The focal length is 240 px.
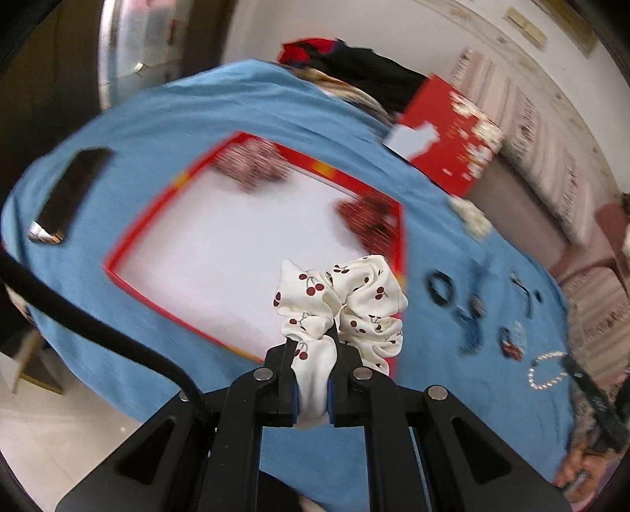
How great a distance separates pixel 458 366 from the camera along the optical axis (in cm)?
25.8

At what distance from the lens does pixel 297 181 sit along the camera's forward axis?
0.312 m

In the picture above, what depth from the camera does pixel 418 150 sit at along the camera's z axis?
0.479 m

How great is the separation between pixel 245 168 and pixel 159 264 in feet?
0.451

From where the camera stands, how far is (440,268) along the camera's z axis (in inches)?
13.40

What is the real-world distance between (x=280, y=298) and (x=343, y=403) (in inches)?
2.10

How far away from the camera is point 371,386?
0.226 feet

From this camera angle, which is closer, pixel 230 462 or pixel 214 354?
pixel 230 462

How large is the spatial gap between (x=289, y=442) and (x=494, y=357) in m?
0.346

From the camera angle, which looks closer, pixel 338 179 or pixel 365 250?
pixel 365 250

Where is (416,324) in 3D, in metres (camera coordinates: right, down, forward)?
(0.126, 0.072, 0.270)

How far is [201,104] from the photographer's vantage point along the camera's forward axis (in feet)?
1.140

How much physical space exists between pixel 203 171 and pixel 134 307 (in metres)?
0.181

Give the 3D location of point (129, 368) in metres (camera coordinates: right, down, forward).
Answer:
(-0.152, 0.085, 0.143)

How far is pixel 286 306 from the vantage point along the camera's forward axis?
10.3 cm

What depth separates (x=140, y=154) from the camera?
245 millimetres

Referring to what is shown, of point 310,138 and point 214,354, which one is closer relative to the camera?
point 214,354
